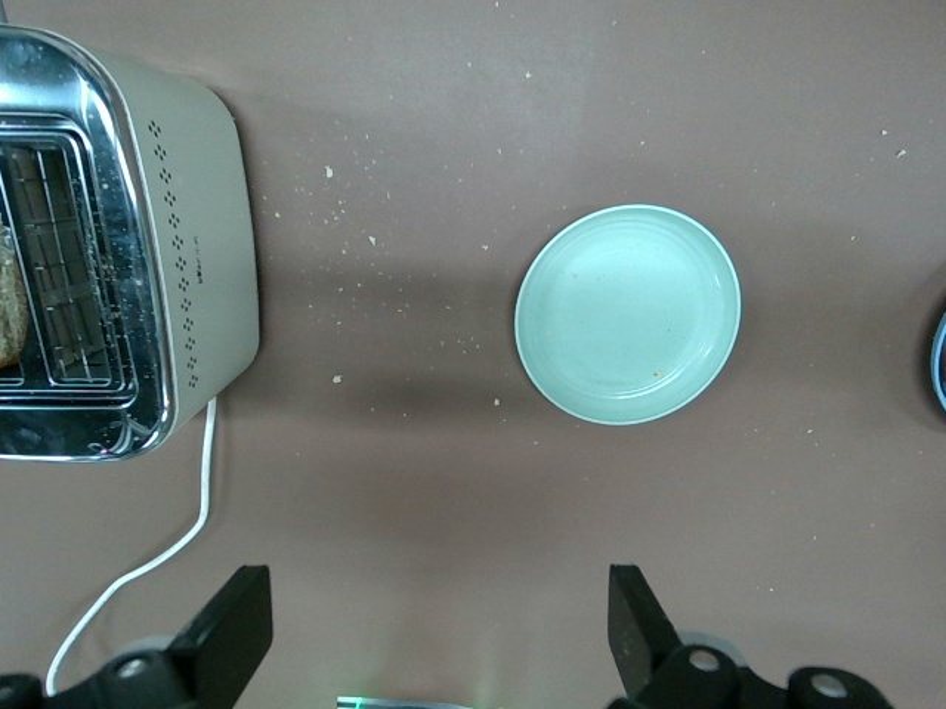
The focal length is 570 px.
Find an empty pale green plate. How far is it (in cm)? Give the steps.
Location: (627, 313)
Edge pixels: (515, 315), (741, 315)
Span in the image = 741 - 515 = 226 px
Physical span: about 20.1 cm
Depth = focal length * physical span / span in the image = 570 * 20.1 / 226 = 50.7 cm
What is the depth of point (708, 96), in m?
0.47
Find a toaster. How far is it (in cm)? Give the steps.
Location: (150, 266)
Edge pixels: (130, 64), (130, 457)
Span in the image = 457 - 64 = 393 px
Physical span: about 23.6 cm
Depth = focal length * physical span / span in the image = 570 * 23.6 / 393 = 34.2 cm
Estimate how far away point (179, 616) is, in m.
0.62
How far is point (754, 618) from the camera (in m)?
0.64
